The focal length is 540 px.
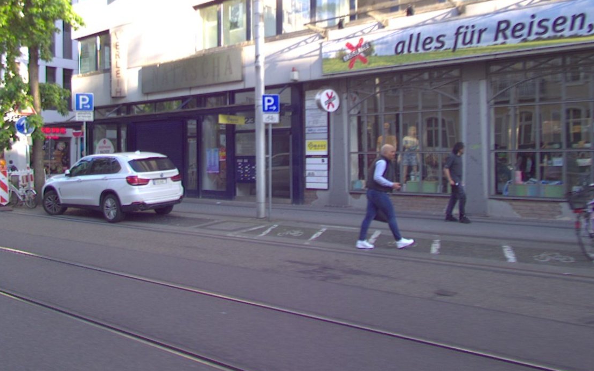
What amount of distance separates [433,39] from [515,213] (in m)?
4.42

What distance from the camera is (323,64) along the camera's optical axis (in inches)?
598

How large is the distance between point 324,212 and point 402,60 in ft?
14.2

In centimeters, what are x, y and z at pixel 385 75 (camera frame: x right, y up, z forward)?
(243, 298, 1521)

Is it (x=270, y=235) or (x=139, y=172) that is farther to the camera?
(x=139, y=172)

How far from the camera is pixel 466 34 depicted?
42.5 feet

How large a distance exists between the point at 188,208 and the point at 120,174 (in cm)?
356

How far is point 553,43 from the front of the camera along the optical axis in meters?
12.0

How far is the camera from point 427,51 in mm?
13519

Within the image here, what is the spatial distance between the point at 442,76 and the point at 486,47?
9.91 ft

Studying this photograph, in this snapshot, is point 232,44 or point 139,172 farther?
point 232,44

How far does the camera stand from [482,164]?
13.5 m

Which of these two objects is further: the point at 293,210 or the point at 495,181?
the point at 293,210

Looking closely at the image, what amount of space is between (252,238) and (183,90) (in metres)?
9.34

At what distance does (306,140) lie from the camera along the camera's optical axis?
1630 cm

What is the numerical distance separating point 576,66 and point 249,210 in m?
8.63

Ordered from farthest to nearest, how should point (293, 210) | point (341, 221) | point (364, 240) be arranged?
point (293, 210) → point (341, 221) → point (364, 240)

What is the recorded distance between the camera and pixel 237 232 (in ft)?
37.5

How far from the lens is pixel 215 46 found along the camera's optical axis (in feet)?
60.7

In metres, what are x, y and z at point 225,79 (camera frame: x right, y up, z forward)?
(-2.34, 3.34, 17.20)

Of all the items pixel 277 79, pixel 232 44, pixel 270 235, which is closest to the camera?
pixel 270 235

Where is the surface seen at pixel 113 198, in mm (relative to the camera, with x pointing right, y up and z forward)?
(-4610, -321, 13141)

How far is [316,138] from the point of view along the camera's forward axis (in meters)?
16.1
